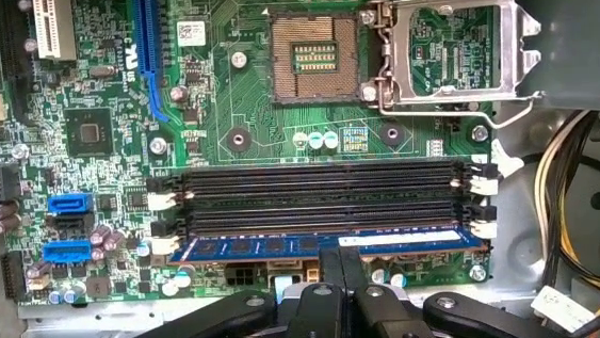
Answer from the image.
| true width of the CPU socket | 4.0 cm. |
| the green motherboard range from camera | 20.2 cm. |
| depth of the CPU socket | 20.1 cm. |
